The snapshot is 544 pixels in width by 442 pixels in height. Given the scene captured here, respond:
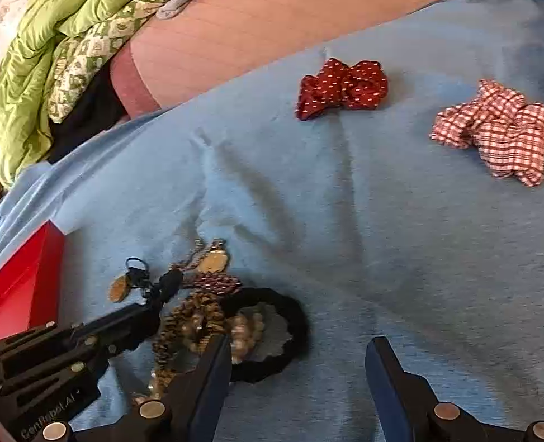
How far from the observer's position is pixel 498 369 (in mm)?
110

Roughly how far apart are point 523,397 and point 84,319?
32.6cm

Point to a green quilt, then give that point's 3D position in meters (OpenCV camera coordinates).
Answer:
[69, 54], at (-0.475, -0.397, 0.631)

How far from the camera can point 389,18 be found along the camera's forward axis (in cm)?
48.7

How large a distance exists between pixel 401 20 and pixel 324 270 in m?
0.460

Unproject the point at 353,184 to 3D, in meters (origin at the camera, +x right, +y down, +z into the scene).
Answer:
(0.056, -0.026, 0.234)

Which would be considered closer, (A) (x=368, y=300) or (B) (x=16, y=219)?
(A) (x=368, y=300)

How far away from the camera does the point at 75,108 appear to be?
67.6cm

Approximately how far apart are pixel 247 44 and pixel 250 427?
0.575 m

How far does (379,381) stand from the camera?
0.312ft

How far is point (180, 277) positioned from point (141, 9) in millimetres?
580

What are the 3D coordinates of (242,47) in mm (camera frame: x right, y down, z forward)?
(-55, -307, 550)

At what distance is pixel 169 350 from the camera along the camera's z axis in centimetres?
18.7

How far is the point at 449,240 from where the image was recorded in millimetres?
167

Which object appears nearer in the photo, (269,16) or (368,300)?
(368,300)

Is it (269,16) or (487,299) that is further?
(269,16)

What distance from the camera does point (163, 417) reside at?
0.224ft

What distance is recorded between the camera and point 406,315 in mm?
149
